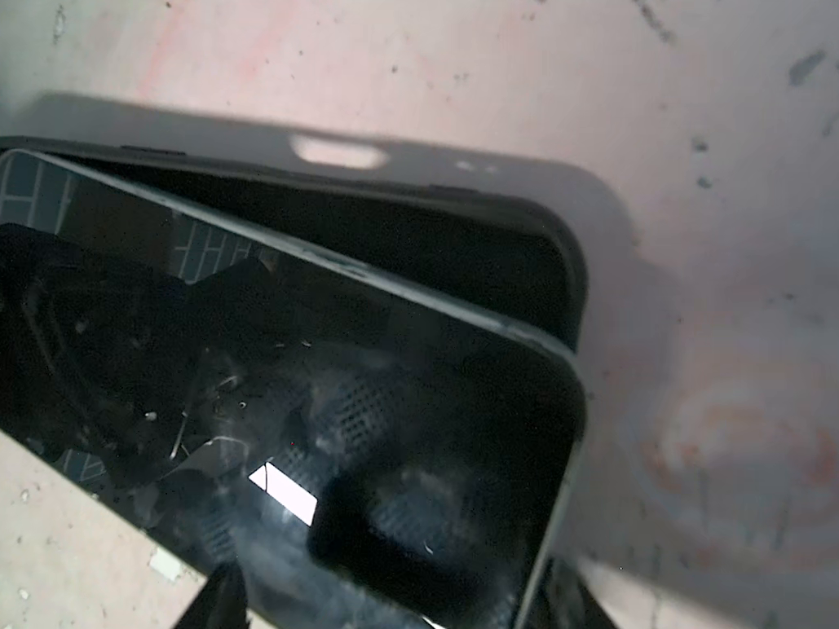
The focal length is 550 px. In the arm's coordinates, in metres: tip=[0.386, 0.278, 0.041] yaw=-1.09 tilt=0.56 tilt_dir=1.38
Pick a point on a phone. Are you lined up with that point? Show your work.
Phone: at (264, 440)
Going straight down, the gripper lands at: (380, 583)
Error right in the image ≈ -0.025 m
Error up in the image ≈ 0.020 m
Image right, in the arm's axes = (cos(yaw), sin(yaw)) = (cos(-1.09), sin(-1.09)) = (0.462, -0.887)
Image up, in the arm's axes = (-sin(yaw), cos(yaw)) = (0.887, 0.462)
Move = error right × image right + error up × image up = -0.025 × (0.462, -0.887) + 0.020 × (0.887, 0.462) = (0.006, 0.031) m
Goal = tip + move = (0.386, 0.278) + (0.006, 0.031) = (0.392, 0.309) m
Length of the move = √(0.006² + 0.031²) = 0.032 m
Lined up (within 0.02 m)? 0.032 ≥ 0.02, so no
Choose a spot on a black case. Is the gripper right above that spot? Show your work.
Black case: at (433, 230)
Going straight down, the gripper lands at: (380, 583)
Error right in the image ≈ 0.004 m
Error up in the image ≈ 0.057 m
Image right, in the arm's axes = (cos(yaw), sin(yaw)) = (cos(-1.09), sin(-1.09)) = (0.462, -0.887)
Image up, in the arm's axes = (-sin(yaw), cos(yaw)) = (0.887, 0.462)
Move = error right × image right + error up × image up = 0.004 × (0.462, -0.887) + 0.057 × (0.887, 0.462) = (0.052, 0.023) m
Goal = tip + move = (0.386, 0.278) + (0.052, 0.023) = (0.438, 0.301) m
Length of the move = √(0.052² + 0.023²) = 0.057 m
Lined up (within 0.02 m)? 0.057 ≥ 0.02, so no
